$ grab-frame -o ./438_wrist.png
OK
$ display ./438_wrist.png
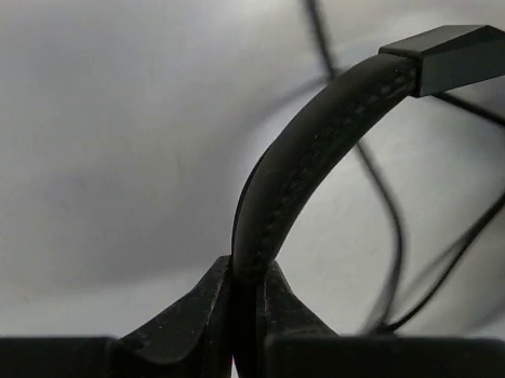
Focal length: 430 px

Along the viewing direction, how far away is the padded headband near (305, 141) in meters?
0.107 m.
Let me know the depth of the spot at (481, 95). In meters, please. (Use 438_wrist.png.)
0.160 m.
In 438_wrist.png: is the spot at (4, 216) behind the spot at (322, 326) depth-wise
Yes.
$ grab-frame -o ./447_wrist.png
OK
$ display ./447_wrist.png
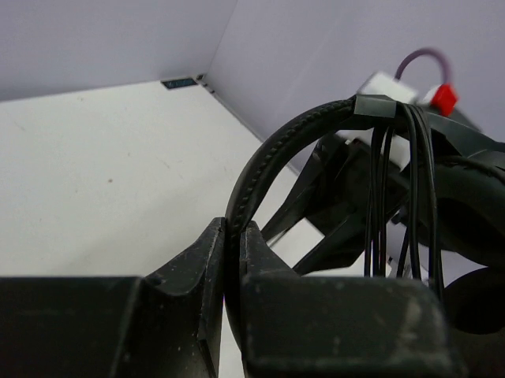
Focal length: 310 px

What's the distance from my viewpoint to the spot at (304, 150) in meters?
0.782 m.
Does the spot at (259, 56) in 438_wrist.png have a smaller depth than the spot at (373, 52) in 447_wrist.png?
Yes.
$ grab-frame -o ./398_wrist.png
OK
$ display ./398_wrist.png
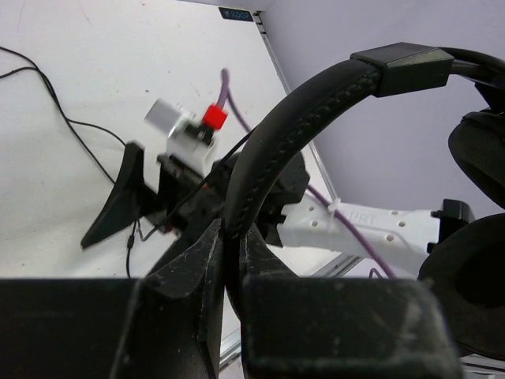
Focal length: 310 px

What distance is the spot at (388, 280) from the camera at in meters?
0.033 m.
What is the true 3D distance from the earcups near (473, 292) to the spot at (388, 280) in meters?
0.173 m.
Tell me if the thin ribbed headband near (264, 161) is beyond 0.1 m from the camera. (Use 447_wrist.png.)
Yes.
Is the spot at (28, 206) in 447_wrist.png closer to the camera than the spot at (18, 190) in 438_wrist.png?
No.
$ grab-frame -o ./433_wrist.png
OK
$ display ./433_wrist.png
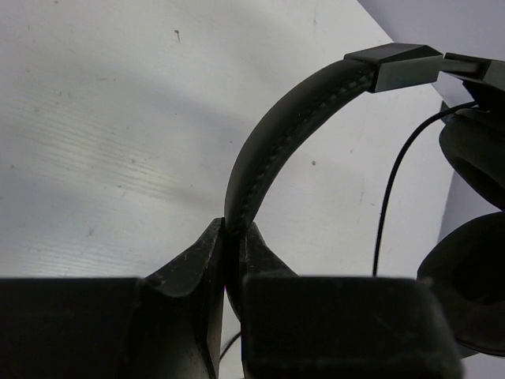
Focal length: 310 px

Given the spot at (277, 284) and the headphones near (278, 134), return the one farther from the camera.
The headphones near (278, 134).
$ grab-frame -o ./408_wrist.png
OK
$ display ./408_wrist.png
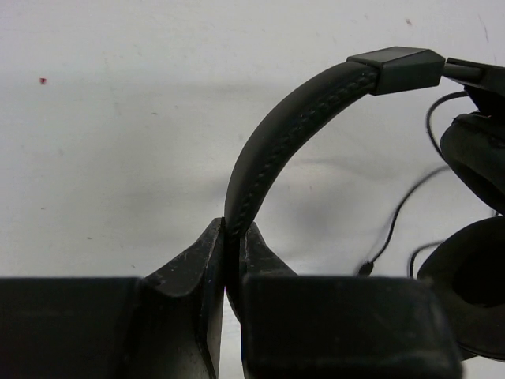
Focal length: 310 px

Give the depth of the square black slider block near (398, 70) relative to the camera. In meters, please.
0.106 m.
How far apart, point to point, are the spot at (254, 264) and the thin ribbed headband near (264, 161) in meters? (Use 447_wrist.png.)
0.051 m.
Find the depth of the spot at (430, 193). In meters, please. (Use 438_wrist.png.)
0.172 m.
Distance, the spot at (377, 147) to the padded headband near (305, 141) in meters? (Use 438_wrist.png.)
0.065 m.
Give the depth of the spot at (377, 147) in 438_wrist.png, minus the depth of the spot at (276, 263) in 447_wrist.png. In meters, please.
0.072 m.
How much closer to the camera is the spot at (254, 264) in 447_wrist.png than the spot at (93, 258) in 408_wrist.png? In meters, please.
0.190 m.
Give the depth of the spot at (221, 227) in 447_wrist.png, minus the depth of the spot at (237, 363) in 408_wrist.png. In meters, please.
-0.167 m.
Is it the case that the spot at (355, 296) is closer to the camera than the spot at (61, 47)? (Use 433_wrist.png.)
Yes.
